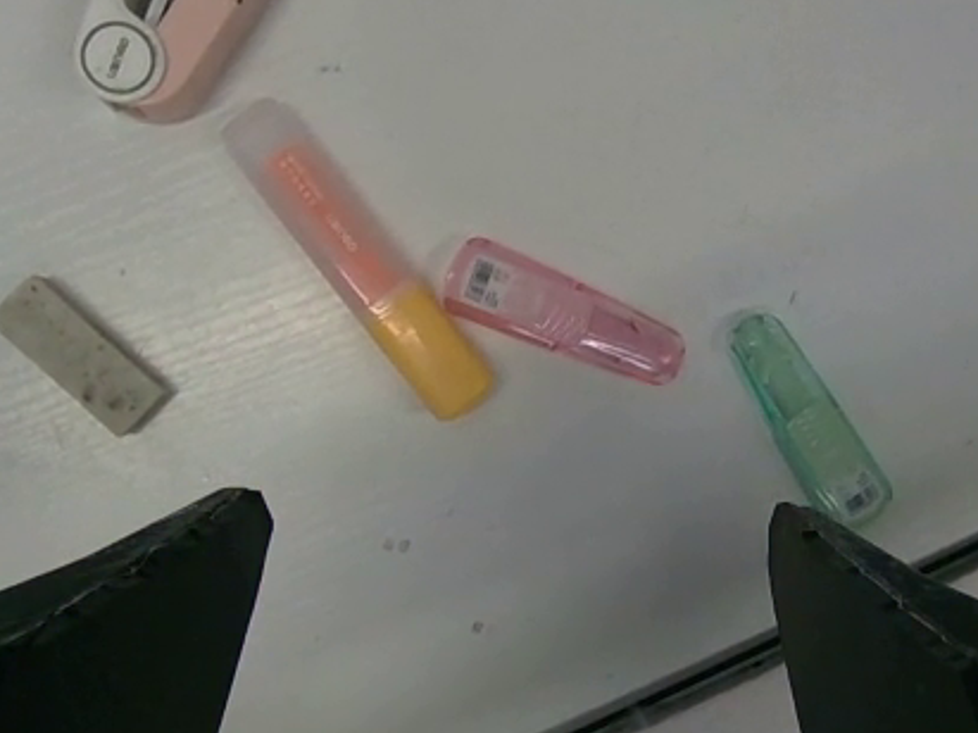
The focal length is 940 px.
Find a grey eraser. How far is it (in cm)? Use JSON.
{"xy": [82, 355], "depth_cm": 29.1}
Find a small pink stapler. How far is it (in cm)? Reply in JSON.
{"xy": [165, 29], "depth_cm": 27.6}
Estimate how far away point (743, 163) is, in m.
0.328
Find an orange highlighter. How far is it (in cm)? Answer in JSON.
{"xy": [355, 289], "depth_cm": 29.8}
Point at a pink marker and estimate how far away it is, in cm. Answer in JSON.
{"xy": [562, 310], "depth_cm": 31.1}
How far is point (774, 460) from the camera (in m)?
0.338
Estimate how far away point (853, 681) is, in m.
0.108
